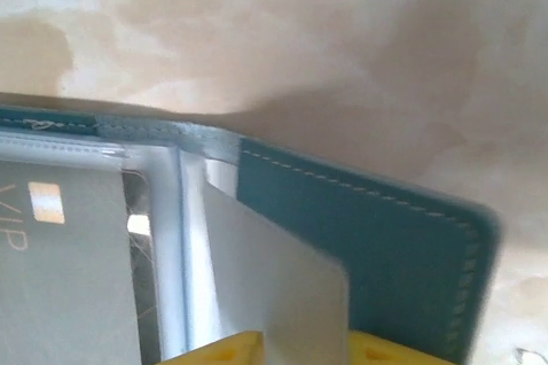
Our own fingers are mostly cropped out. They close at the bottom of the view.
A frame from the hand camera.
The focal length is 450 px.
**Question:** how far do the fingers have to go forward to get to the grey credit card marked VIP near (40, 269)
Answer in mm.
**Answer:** roughly 32 mm

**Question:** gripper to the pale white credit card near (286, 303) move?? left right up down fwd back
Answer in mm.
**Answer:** 3 mm left / 13 mm up / 0 mm forward

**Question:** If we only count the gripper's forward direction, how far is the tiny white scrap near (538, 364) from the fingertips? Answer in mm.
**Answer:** roughly 20 mm

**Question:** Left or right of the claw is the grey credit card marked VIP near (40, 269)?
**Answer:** left

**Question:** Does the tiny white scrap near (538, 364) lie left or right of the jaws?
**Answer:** right

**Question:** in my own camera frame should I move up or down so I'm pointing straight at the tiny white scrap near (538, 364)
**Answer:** down

